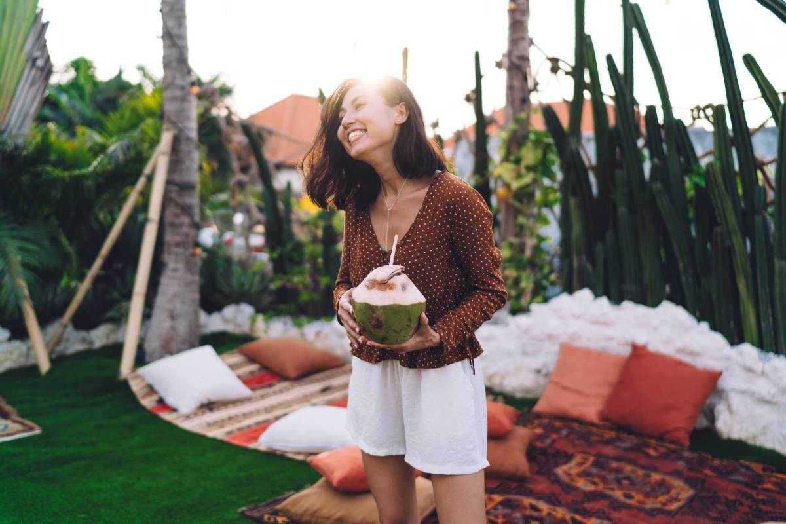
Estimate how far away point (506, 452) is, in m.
2.812
